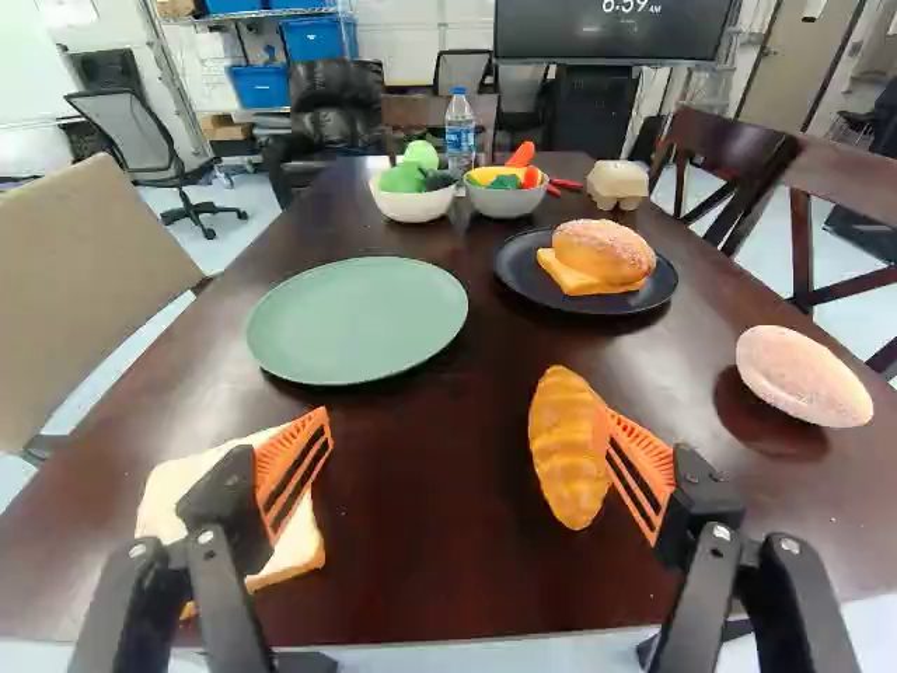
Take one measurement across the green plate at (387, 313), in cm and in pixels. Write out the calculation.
Real size: about 24.3 cm
Endpoints: (248, 345), (466, 296)
Size in pixels = sqrt((466 - 248)^2 + (345 - 296)^2) = 223 px
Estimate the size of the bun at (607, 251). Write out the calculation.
Real size: about 12.8 cm
Endpoints: (557, 229), (652, 271)
Size in pixels = sqrt((652 - 557)^2 + (271 - 229)^2) = 104 px
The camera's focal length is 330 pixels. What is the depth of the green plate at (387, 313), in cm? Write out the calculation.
Distance from the camera = focal length * real size / size in pixels = 330 * 24.3 / 223 = 36.0 cm
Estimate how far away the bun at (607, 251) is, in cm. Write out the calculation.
Distance from the camera = focal length * real size / size in pixels = 330 * 12.8 / 104 = 40.6 cm
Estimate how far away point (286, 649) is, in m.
0.181
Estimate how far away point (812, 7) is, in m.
2.953
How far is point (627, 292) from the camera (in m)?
0.438
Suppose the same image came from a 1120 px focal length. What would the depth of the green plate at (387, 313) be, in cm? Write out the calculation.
Distance from the camera = focal length * real size / size in pixels = 1120 * 24.3 / 223 = 122.0 cm
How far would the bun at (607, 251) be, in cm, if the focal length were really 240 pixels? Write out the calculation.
Distance from the camera = focal length * real size / size in pixels = 240 * 12.8 / 104 = 29.5 cm
